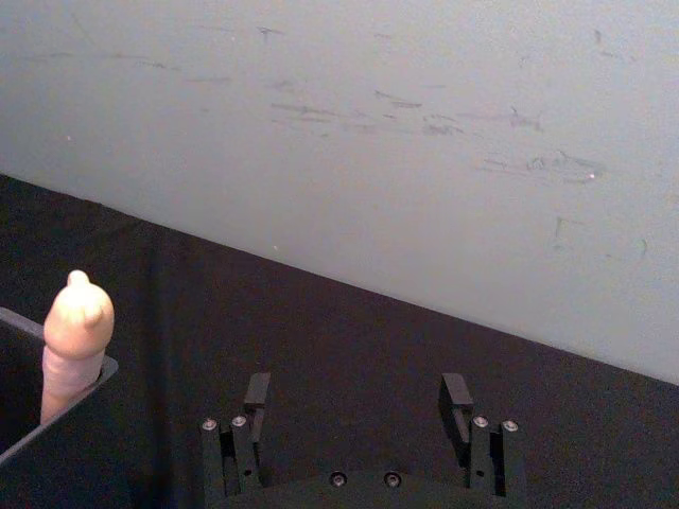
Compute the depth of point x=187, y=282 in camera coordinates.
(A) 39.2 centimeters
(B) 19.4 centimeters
A
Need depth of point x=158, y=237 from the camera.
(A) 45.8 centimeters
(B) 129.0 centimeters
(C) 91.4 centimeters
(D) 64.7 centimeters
A
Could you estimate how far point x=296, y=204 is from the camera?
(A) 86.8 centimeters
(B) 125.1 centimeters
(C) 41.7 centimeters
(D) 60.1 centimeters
C
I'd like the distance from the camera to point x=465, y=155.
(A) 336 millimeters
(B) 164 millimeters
A
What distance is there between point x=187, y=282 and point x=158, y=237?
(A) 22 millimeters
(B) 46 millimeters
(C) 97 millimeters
C
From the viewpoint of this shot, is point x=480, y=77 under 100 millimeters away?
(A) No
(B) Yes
A
